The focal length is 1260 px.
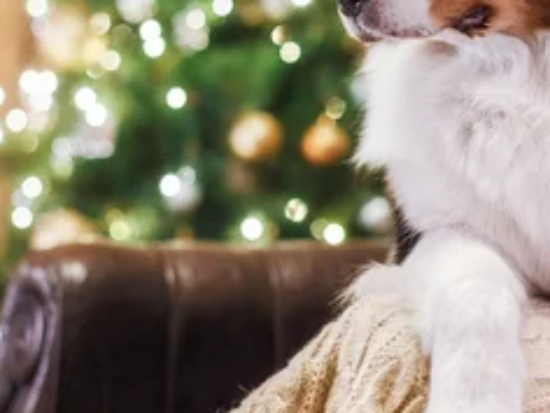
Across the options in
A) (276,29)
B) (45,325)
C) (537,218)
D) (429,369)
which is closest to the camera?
(429,369)

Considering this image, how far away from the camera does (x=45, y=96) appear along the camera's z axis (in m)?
3.37

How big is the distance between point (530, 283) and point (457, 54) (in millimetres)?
275

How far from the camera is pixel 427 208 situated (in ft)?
4.62

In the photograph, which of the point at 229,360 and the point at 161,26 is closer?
the point at 229,360

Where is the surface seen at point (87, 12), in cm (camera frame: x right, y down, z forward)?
(-48, -50, 327)

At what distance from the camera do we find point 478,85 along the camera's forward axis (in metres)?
1.41

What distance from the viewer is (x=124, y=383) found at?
171 centimetres

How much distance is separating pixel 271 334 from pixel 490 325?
733 mm

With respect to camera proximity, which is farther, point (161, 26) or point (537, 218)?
point (161, 26)

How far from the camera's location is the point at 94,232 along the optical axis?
3190 millimetres

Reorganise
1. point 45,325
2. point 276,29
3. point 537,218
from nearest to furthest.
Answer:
1. point 537,218
2. point 45,325
3. point 276,29

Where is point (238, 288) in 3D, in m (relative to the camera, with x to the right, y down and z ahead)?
(-0.05, 0.11, 1.81)

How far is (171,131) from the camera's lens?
3126mm

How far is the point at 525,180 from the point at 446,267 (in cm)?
17

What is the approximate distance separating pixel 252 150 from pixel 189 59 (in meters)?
0.27

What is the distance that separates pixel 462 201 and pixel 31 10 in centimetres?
222

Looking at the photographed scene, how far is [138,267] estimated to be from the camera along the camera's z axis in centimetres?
175

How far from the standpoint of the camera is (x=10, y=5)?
12.2 ft

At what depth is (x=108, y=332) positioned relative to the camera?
66.8 inches

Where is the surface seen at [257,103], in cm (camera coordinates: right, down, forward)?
(-4, -25, 305)

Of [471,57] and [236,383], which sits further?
[236,383]

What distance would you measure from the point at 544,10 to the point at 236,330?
0.68 meters
